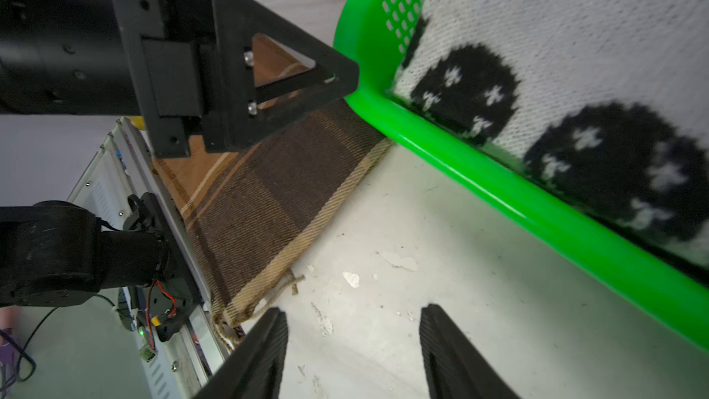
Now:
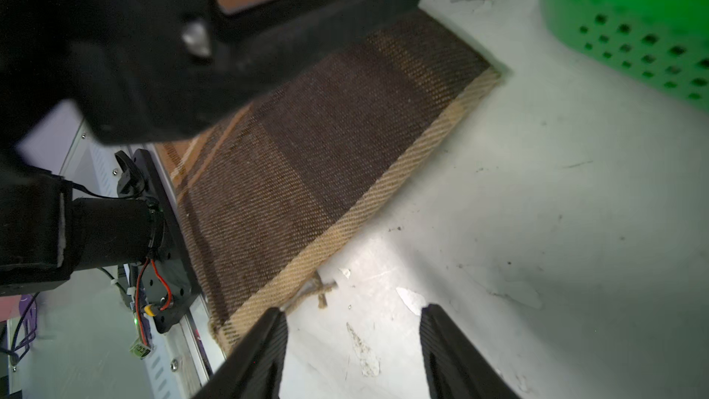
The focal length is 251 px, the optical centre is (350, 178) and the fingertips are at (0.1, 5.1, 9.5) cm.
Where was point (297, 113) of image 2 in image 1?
[278, 163]
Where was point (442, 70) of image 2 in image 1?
[358, 140]
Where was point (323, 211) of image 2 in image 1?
[294, 224]
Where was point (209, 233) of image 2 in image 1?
[215, 247]
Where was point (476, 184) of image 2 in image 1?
[385, 203]
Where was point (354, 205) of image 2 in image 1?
[313, 219]
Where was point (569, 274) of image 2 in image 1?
[430, 248]
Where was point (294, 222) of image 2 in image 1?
[275, 234]
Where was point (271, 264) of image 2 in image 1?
[260, 262]
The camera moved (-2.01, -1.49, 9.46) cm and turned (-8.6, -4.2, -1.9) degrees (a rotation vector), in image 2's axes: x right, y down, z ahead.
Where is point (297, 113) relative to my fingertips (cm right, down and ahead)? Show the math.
Same point in image 1: (278, 163)
Lens distortion: small, but non-square pixels can throw off triangulation
Depth ≈ 16.8 cm
Right of the camera ≈ -3.6 cm
Down from the camera ≈ -4.1 cm
From the fingertips = (right, down, depth) - fingertips = (-3.6, -4.1, 16.8) - (0.1, 5.1, 9.5) = (-3.7, -9.2, 7.3) cm
Would the fingertips close on that exact spot? no
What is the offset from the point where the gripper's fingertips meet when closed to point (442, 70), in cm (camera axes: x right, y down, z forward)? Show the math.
Same point in image 1: (358, 140)
Lens distortion: small
Corrected for the turn = (358, 140) rotated by (8.6, 4.2, 1.9) degrees = (379, 101)
Disparity in x = 379 - 442 = -63 px
Pixels from centre = 379 - 350 = 29 px
Depth = (focal length · move right - pixels from centre · move ahead) / disparity = (251 · (-2.01) - 29 · 9.46) / (-63) = (-504.51 - 274.34) / (-63) = -778.85 / (-63) = 12.4 cm
Right of the camera ≈ 4.5 cm
Down from the camera ≈ -5.0 cm
From the fingertips = (right, down, depth) - fingertips = (4.5, -5.0, 12.4) - (0.1, 5.1, 9.5) = (4.4, -10.1, 2.9) cm
Would the fingertips close on that exact spot? no
